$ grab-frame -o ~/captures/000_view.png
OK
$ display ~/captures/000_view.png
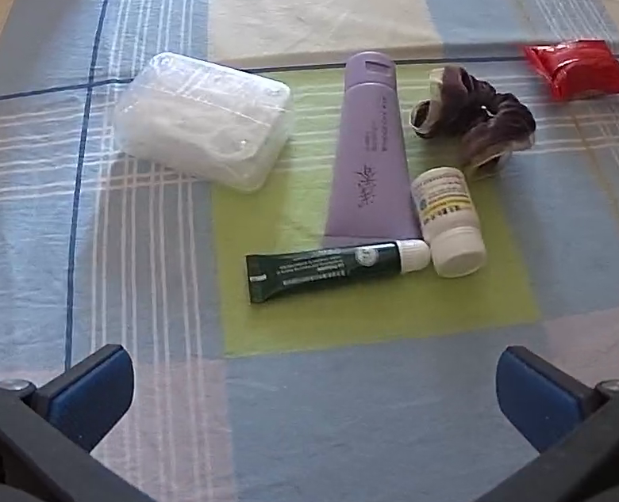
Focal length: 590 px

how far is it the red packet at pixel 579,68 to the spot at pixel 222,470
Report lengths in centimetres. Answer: 30
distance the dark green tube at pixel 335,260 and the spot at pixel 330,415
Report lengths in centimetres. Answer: 7
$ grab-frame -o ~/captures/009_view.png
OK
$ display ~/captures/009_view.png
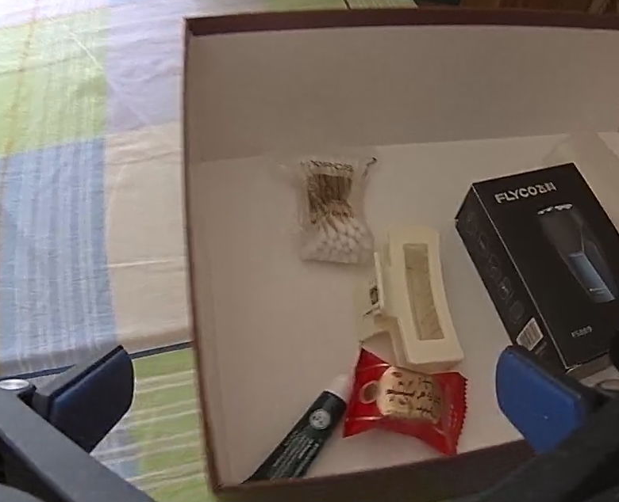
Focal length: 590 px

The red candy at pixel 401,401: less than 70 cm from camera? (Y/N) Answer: Y
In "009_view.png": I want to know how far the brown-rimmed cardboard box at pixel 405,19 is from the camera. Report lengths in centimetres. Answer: 33
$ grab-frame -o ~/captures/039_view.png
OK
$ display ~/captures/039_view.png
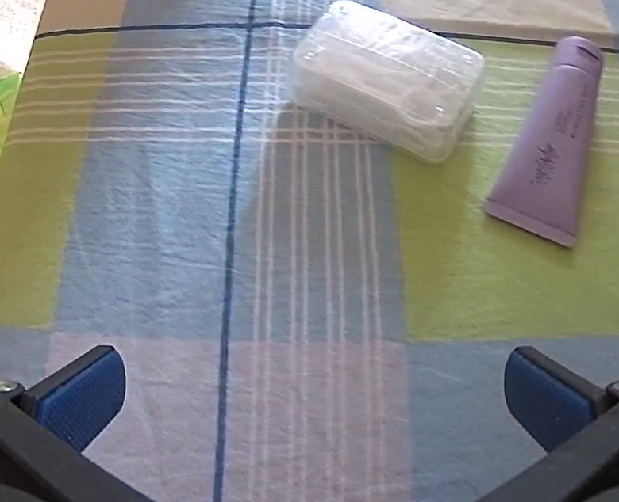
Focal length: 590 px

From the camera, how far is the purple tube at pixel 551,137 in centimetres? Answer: 26
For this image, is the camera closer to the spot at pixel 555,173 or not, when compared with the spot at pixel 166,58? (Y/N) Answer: Y
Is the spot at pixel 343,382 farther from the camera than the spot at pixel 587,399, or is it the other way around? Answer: spot at pixel 343,382
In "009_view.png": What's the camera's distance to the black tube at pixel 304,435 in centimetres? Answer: 29
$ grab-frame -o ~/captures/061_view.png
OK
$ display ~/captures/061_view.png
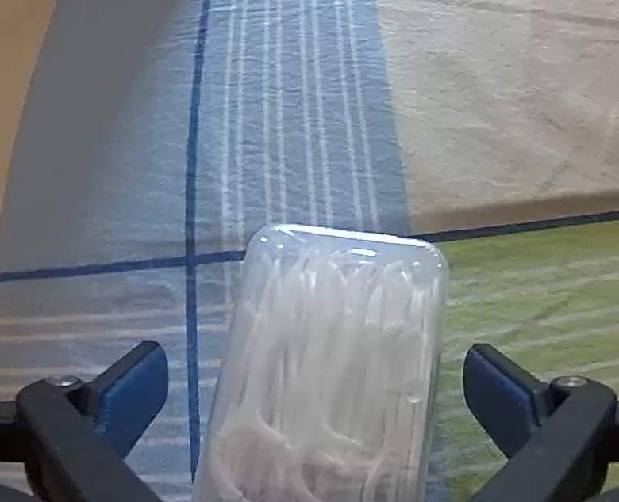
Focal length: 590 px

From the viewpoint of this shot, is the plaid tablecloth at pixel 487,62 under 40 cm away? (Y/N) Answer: Y
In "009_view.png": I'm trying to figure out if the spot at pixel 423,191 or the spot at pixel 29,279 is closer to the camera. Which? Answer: spot at pixel 29,279
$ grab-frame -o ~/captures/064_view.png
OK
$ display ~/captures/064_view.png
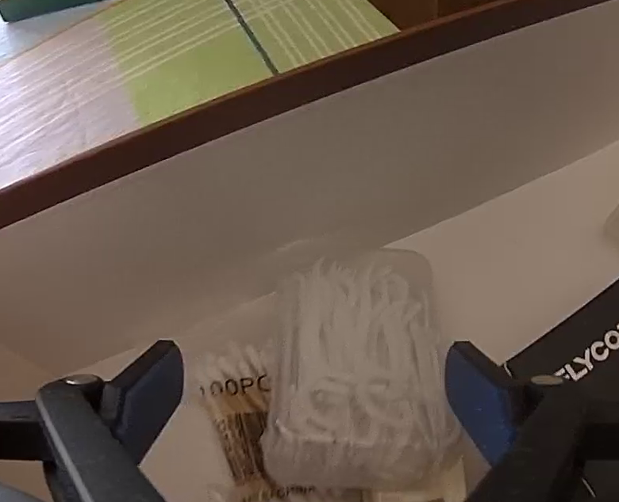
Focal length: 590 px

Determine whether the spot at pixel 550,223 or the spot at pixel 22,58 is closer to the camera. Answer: spot at pixel 550,223
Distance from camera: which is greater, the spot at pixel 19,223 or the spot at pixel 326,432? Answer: spot at pixel 326,432
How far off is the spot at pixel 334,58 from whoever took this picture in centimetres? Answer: 15
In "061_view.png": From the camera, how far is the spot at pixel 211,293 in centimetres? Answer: 19
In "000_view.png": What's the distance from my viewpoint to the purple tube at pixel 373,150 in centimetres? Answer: 29
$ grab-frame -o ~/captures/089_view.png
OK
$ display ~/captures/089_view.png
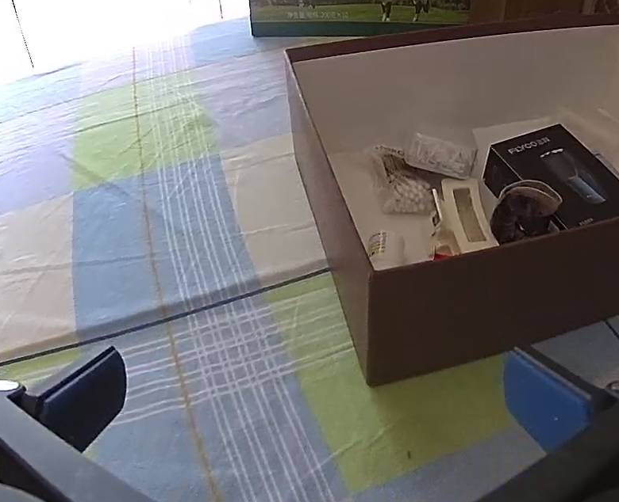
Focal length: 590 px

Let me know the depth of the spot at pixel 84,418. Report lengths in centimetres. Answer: 12
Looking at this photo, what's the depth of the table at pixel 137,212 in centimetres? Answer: 52
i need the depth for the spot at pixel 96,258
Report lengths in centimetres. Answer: 48
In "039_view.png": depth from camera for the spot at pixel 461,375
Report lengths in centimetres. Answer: 23
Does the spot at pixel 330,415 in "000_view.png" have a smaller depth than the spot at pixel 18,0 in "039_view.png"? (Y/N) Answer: Y
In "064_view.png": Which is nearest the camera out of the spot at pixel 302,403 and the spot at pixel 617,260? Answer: spot at pixel 302,403
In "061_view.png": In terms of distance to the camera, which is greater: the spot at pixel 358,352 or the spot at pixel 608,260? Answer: spot at pixel 608,260
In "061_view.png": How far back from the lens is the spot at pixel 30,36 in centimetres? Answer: 24
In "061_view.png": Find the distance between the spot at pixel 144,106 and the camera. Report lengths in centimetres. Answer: 22
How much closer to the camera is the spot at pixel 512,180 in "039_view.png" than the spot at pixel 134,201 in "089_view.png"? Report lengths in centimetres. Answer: 27
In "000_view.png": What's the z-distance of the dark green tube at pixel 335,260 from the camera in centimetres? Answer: 27
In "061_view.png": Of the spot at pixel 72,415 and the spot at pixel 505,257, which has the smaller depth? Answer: spot at pixel 72,415
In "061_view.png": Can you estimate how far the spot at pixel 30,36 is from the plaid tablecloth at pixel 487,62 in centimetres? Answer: 20
